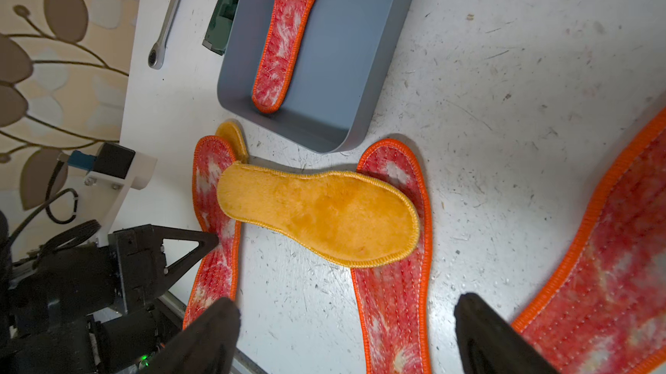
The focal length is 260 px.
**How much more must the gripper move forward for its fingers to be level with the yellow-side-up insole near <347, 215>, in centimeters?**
Estimated 12.2 centimeters.

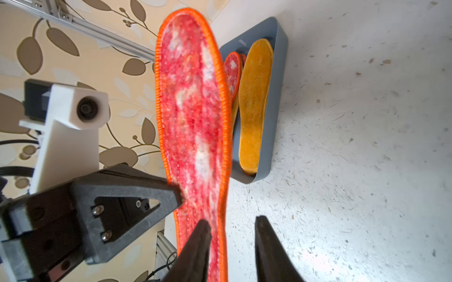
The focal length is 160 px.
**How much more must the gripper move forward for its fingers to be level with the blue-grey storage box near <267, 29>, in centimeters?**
Estimated 28.4 centimeters.

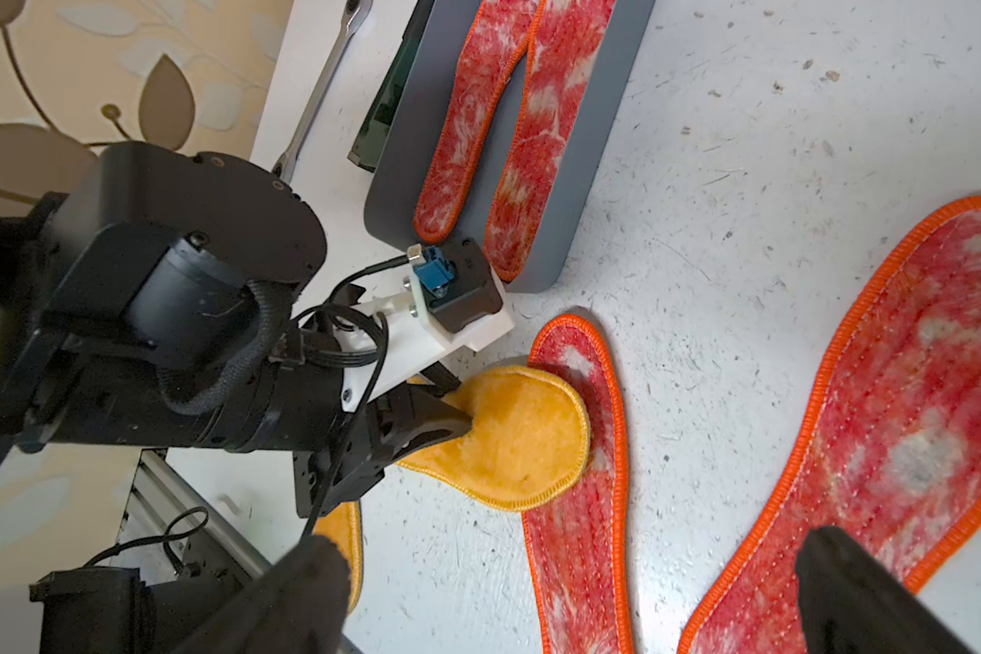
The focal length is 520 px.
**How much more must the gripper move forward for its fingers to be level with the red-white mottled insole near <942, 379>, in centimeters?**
Estimated 10.0 centimeters.

